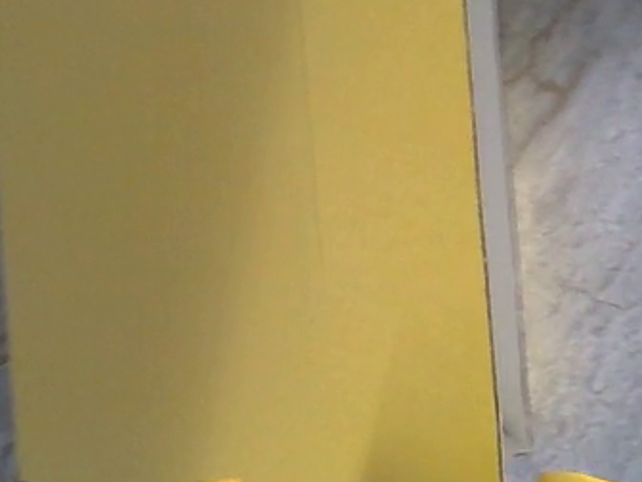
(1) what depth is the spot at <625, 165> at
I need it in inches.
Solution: I'd say 8.8 in.
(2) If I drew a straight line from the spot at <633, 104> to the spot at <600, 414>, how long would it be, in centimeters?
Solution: It comes to 9.6 cm.
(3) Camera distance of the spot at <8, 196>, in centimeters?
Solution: I'd estimate 21.6 cm.
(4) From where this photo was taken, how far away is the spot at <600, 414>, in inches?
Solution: Roughly 8.9 in from the viewpoint.
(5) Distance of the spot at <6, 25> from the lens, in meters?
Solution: I'd say 0.210 m.
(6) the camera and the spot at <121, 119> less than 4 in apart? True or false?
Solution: False.
